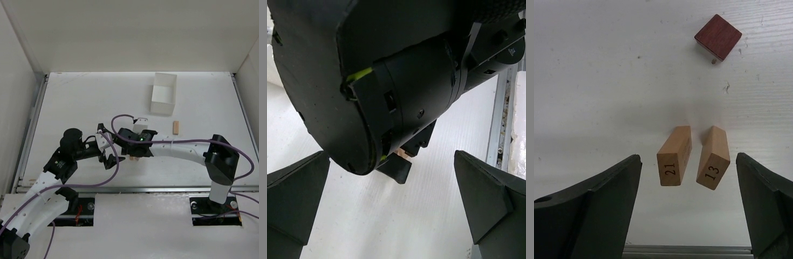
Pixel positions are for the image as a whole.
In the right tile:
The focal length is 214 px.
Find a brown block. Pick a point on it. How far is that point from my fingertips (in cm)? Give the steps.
Where the fingertips would meet: at (688, 158), depth: about 14.9 cm
Brown block: at (718, 35), depth: about 17.3 cm
Forward = object depth - fingertip depth = 17.3 - 14.9 = 2.4 cm
Right of the fingertips: about 2.4 cm
Down from the fingertips: about -9.7 cm
Straight-line distance = sqrt(forward^2 + right^2 + down^2) = sqrt(2.4^2 + 2.4^2 + (-9.7)^2) = 10.3 cm
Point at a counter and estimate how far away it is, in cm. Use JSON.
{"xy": [587, 81], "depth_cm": 20.9}
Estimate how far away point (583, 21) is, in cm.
19.4
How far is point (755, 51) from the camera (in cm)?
18.9
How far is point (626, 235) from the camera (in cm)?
11.7
